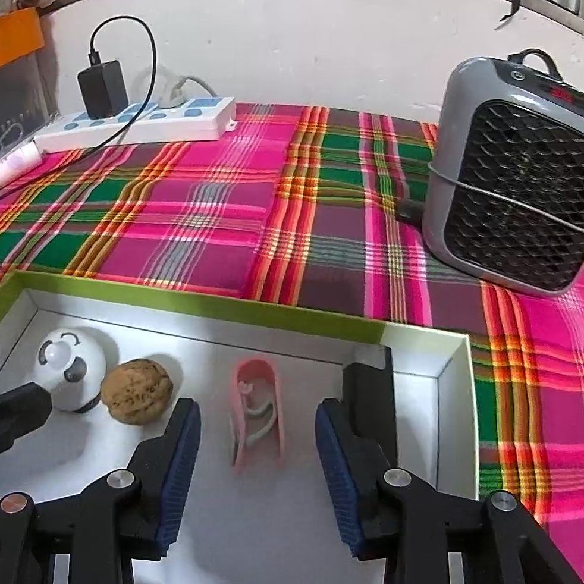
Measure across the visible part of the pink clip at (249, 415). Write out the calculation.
Physical size ≈ 2.0 cm
Edge pixels: (230, 416), (282, 414)
Size in pixels = √((282 − 230)² + (416 − 414)²) = 52 px
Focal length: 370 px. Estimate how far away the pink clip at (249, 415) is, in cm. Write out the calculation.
Depth = focal length × physical size ÷ size in pixels = 370 × 2.0 ÷ 52 = 14.2 cm
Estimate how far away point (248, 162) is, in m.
0.302
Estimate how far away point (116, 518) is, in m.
0.066
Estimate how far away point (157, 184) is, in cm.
28.3
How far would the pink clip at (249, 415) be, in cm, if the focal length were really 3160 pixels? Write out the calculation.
Depth = focal length × physical size ÷ size in pixels = 3160 × 2.0 ÷ 52 = 121.5 cm
